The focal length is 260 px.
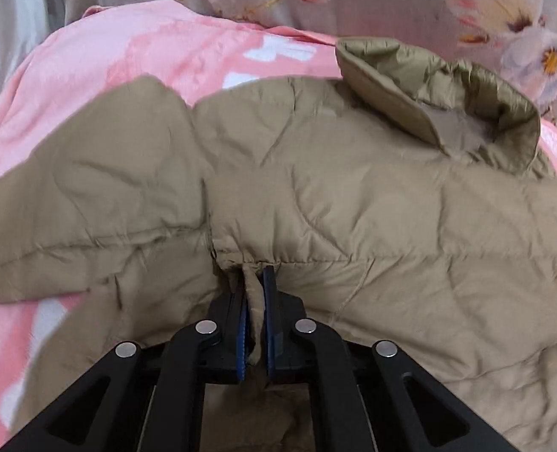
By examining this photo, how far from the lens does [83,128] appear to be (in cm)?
14.2

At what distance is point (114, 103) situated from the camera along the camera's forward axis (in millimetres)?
154

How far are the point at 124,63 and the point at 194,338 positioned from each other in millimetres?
311

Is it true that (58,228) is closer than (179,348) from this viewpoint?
No

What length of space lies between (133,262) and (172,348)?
0.08 m

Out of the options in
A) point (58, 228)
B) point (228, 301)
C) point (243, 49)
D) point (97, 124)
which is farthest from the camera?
point (243, 49)

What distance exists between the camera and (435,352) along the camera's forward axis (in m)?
0.10

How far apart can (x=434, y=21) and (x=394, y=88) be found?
0.23 meters

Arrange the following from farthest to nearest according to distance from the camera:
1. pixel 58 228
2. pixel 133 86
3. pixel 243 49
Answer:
1. pixel 243 49
2. pixel 133 86
3. pixel 58 228

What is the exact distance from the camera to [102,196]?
0.418ft

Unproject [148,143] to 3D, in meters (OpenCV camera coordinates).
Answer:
(-0.083, -0.052, 0.147)

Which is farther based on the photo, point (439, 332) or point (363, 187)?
point (363, 187)

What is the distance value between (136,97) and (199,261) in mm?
138

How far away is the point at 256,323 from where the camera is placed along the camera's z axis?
0.10 m

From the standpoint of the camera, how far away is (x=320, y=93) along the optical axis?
0.739 ft

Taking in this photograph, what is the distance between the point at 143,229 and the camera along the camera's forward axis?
0.13 meters

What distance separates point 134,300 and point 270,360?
84 mm

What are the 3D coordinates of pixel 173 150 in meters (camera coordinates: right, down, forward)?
(-0.066, -0.047, 0.150)

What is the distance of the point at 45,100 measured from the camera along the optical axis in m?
0.21

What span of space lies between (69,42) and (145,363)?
17.57 inches

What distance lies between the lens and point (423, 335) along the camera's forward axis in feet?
0.34

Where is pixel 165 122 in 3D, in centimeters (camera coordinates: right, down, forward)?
(-7.7, -7.0, 15.7)
